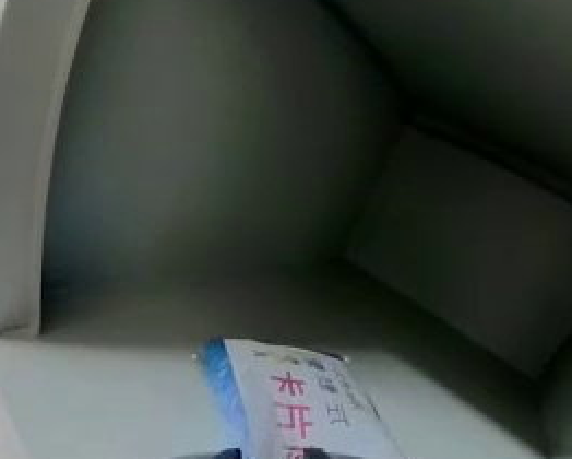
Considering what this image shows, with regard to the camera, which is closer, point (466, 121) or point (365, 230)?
point (466, 121)

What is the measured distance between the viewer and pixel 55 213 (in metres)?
0.143

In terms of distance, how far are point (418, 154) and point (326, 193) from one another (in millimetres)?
150

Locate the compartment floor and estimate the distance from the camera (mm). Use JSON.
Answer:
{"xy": [127, 379], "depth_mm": 123}

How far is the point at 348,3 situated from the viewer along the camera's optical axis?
193mm

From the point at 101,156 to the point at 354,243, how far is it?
0.351 meters

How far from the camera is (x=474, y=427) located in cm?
18.9

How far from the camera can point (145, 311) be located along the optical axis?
17.1 cm

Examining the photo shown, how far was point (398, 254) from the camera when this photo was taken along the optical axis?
16.20 inches

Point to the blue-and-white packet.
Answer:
(282, 429)

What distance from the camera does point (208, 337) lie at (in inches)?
6.83

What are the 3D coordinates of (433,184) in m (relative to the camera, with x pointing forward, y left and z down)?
(0.389, -0.179, -0.058)

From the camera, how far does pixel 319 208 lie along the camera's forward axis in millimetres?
343

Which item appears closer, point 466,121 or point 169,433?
point 169,433

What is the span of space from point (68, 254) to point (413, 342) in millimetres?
286

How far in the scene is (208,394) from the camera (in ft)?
0.440

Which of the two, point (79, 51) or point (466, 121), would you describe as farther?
point (466, 121)

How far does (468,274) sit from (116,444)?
387 millimetres

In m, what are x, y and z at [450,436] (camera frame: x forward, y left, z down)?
(0.171, -0.107, 0.127)
